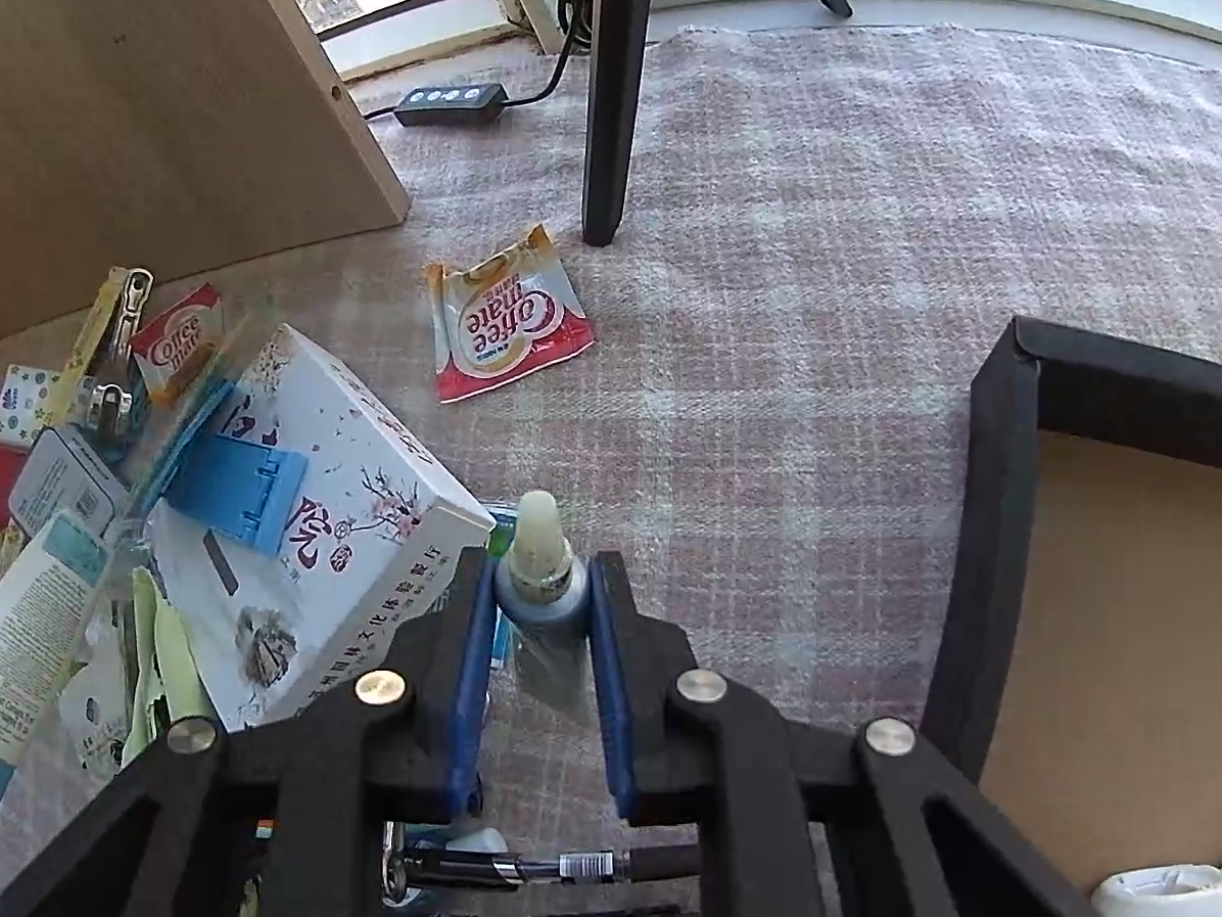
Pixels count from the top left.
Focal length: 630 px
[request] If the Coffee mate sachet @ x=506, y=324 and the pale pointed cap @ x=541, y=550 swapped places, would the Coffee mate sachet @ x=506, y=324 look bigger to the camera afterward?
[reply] yes
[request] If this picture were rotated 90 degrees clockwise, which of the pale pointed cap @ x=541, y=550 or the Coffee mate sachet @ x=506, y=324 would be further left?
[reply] the pale pointed cap
